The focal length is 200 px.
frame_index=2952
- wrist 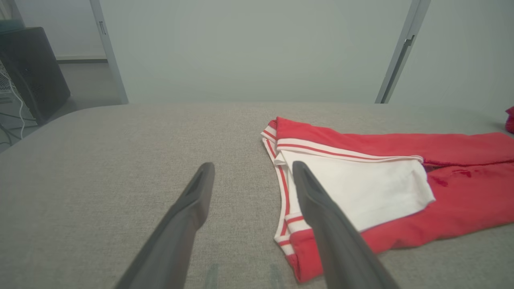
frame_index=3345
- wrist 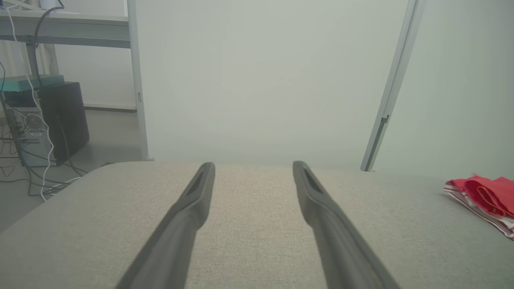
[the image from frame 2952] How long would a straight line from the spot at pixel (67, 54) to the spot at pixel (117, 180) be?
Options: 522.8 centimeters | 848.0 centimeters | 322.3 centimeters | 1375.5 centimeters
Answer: 322.3 centimeters
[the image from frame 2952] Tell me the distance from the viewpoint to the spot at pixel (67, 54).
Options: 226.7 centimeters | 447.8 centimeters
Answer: 226.7 centimeters
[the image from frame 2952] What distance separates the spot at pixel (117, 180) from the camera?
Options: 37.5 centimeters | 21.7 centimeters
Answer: 21.7 centimeters
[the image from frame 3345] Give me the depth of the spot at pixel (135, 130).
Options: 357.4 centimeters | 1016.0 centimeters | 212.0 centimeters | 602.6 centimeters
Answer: 212.0 centimeters
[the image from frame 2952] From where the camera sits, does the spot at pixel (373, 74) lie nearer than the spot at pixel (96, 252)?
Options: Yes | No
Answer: No
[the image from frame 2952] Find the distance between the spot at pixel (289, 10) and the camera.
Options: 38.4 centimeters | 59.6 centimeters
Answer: 59.6 centimeters
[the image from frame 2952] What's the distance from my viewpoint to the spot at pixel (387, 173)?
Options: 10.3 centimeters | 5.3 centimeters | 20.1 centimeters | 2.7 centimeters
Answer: 20.1 centimeters
